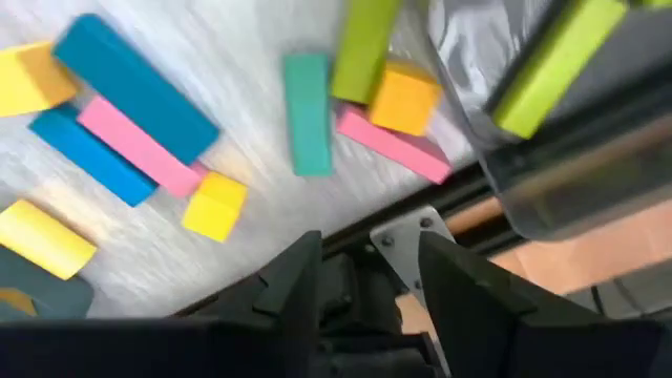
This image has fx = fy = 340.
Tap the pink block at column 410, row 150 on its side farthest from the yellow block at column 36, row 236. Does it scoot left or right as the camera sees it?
Left
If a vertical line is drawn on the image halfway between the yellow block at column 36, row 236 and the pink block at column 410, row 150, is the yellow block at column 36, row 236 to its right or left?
Left
